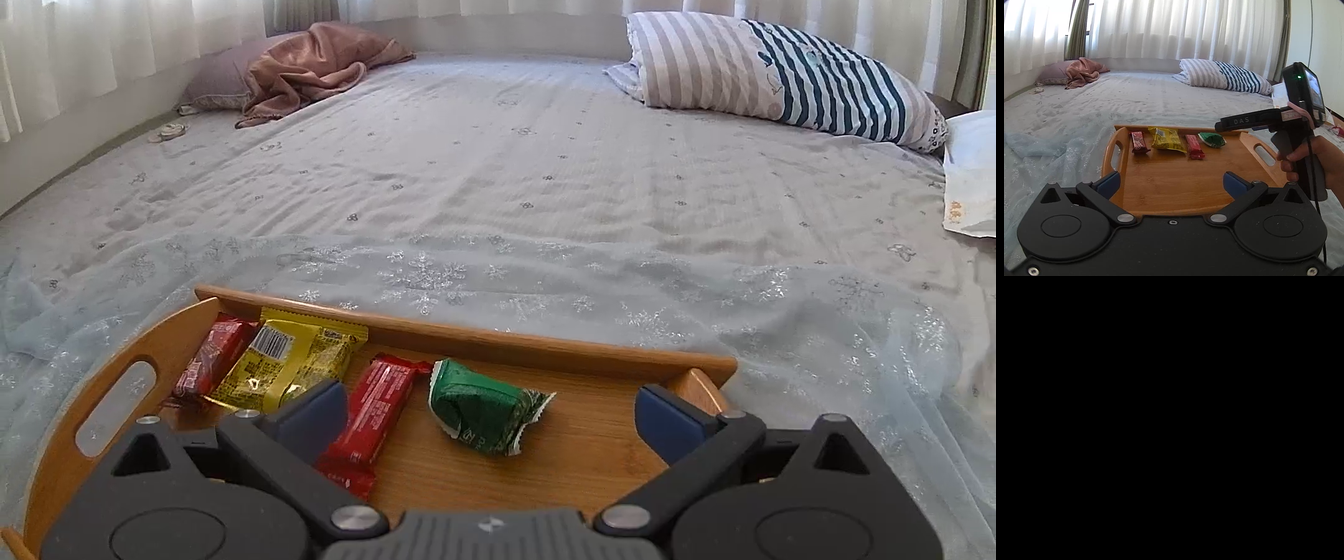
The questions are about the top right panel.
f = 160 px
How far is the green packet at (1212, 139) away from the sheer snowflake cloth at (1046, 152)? 37.5 cm
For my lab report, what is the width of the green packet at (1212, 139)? 3.3 cm
